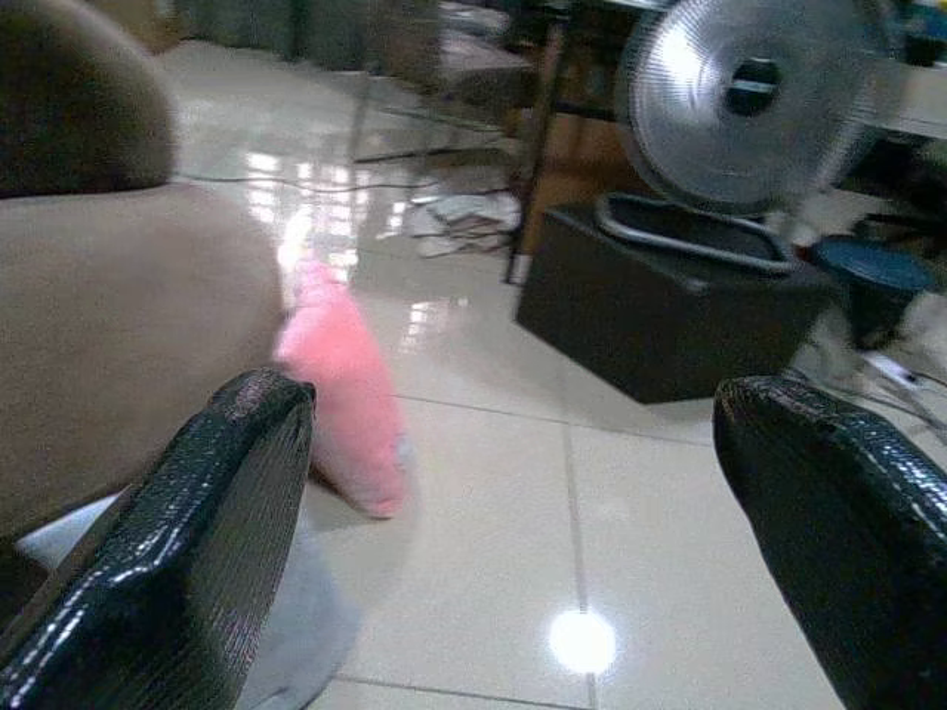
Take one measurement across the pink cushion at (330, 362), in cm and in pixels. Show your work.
Physical size: about 39.4 cm
Opposite edges: (298, 273), (386, 516)
Size in pixels = sqrt((386 - 298)^2 + (516 - 273)^2) = 258 px
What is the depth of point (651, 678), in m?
0.837
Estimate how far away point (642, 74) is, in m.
1.074
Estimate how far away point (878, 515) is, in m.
0.065
